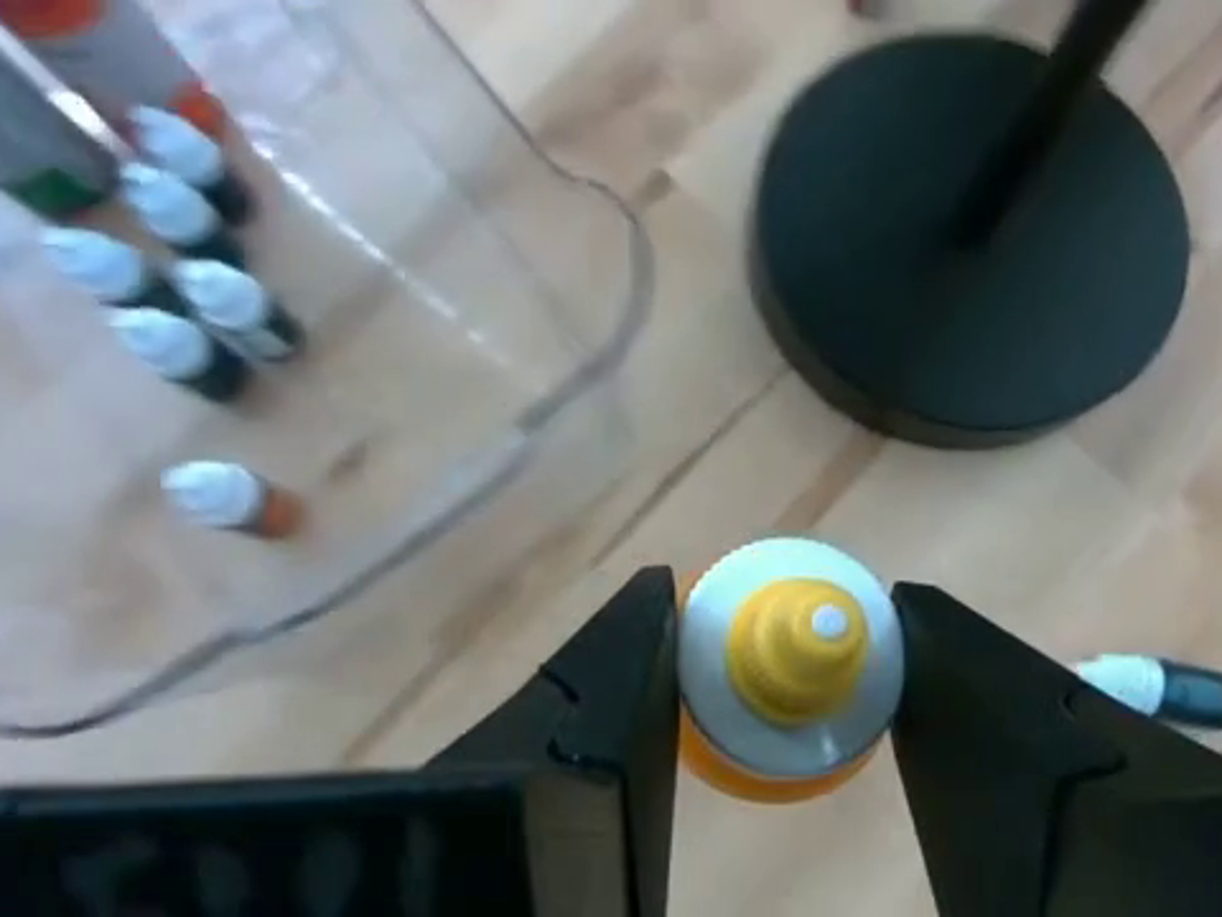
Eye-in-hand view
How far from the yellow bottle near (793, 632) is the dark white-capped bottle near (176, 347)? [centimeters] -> 23.7cm
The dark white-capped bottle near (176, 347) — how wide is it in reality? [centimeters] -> 1.9cm
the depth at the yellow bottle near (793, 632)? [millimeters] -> 85mm
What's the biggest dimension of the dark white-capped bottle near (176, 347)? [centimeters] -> 4.6cm
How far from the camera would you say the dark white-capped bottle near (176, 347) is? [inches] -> 9.6in
